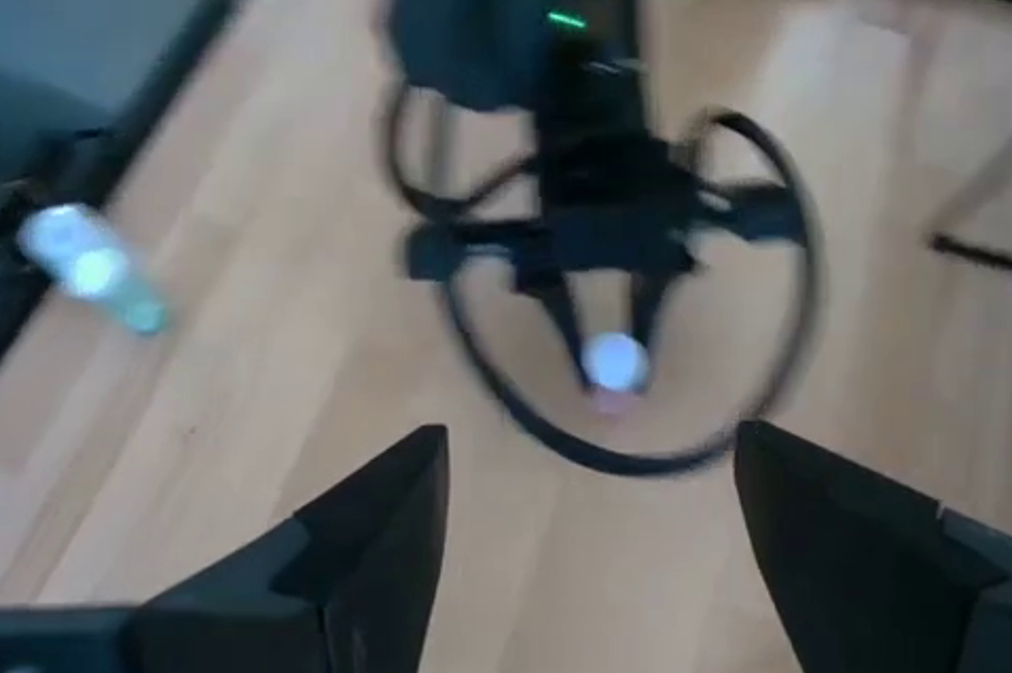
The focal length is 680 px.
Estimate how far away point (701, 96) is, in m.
0.475
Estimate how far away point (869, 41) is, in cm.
49.6
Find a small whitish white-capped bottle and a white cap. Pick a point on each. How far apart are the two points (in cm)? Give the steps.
Small whitish white-capped bottle: pixel (75, 246), depth ≈ 35.9 cm
White cap: pixel (615, 362), depth ≈ 32.9 cm
Offset across the image ≈ 29.0 cm
Depth offset = 35.9 - 32.9 = 3.0 cm
Straight-line distance = √(offset across the image² + depth offset²) = √(29.0² + 3.0²) = 29.2 cm
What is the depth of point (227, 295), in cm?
41.4
